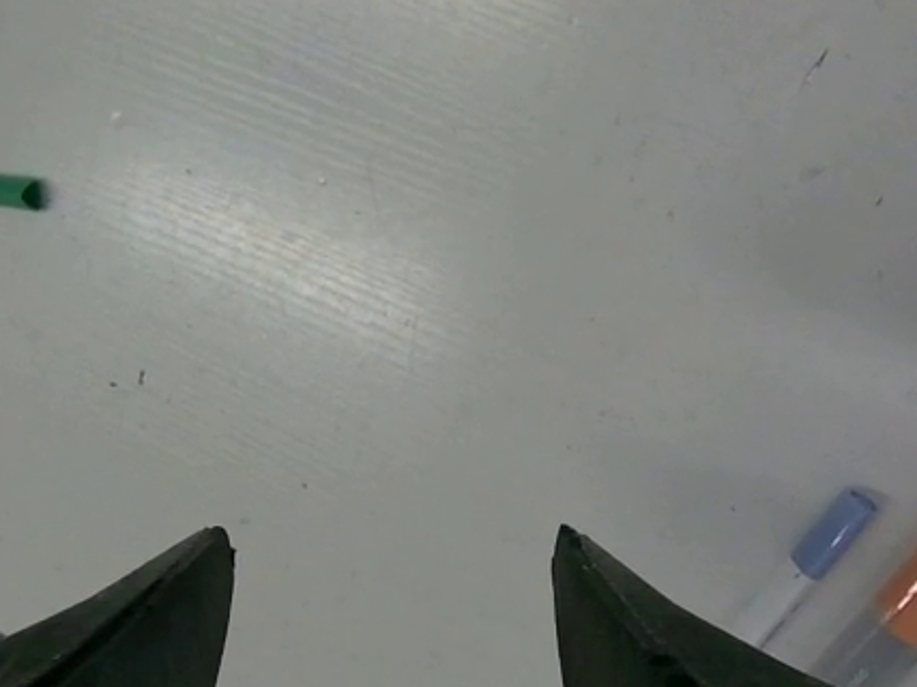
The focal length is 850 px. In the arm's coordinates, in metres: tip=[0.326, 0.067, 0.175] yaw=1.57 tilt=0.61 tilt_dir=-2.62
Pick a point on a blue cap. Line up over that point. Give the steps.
Blue cap: at (853, 507)
Going straight down, the gripper lands at: (562, 345)
Offset right in the image ~ 0.099 m
Offset up in the image ~ -0.046 m
Image right, in the arm's axes = (cos(yaw), sin(yaw)) = (cos(1.57), sin(1.57)) = (0.001, 1.000)
Image up, in the arm's axes = (-sin(yaw), cos(yaw)) = (-1.000, 0.001)
Move = offset right * image right + offset up * image up = 0.099 * (0.001, 1.000) + (-0.046) * (-1.000, 0.001) = (0.046, 0.099) m
Goal = tip + move = (0.326, 0.067) + (0.046, 0.099) = (0.372, 0.166) m
Length of the move = sqrt(0.046**2 + 0.099**2) = 0.109 m
Lined up already (within 0.02 m)? 0.109 >= 0.02, so no
